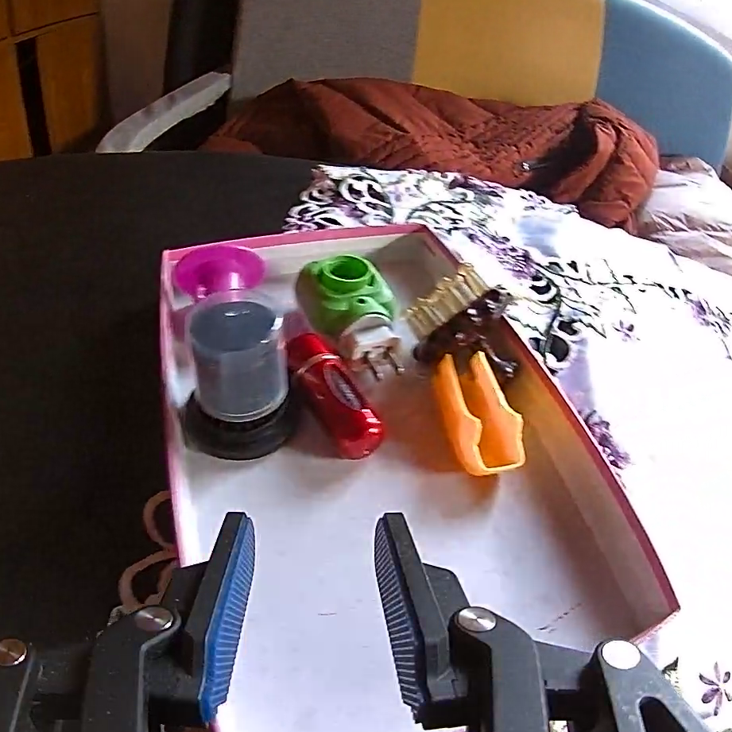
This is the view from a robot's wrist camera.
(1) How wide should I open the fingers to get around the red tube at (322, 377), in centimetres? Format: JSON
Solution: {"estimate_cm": 2.4}
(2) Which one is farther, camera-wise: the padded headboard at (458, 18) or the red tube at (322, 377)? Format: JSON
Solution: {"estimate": "padded headboard"}
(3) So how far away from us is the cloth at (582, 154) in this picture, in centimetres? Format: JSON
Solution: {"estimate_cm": 60.8}
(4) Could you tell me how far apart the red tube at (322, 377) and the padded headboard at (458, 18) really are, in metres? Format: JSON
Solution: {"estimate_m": 0.915}
